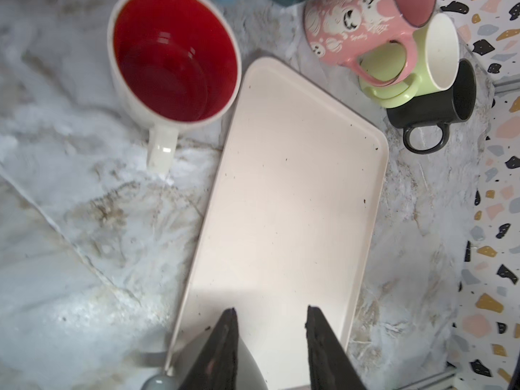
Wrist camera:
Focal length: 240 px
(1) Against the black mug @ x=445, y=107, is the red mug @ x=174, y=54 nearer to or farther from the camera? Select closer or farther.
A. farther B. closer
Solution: B. closer
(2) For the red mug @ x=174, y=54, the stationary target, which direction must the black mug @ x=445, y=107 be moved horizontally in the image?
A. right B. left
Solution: B. left
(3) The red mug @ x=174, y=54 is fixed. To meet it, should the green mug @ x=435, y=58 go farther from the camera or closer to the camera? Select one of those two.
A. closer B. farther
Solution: A. closer
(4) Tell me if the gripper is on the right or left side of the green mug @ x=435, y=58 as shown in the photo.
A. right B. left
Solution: B. left
